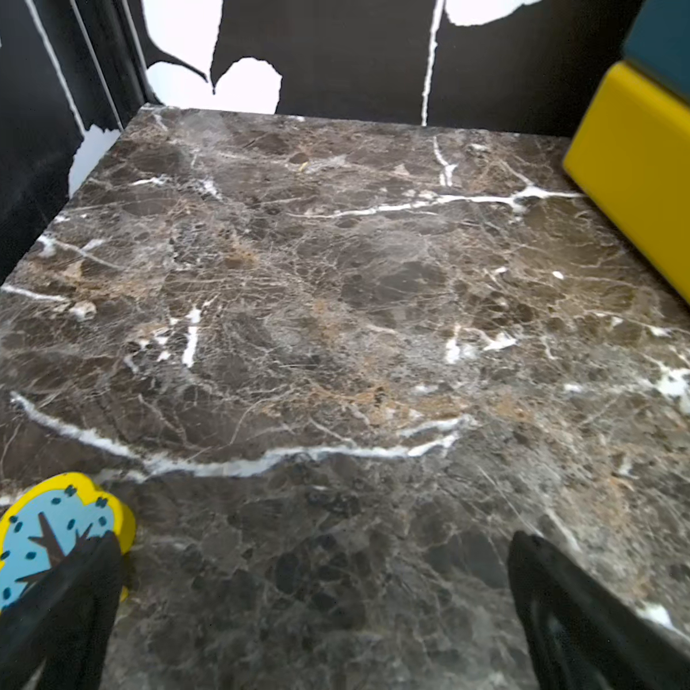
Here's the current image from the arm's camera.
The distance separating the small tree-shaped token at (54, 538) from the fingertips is 11.6 centimetres.
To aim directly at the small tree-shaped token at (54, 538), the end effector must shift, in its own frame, down.
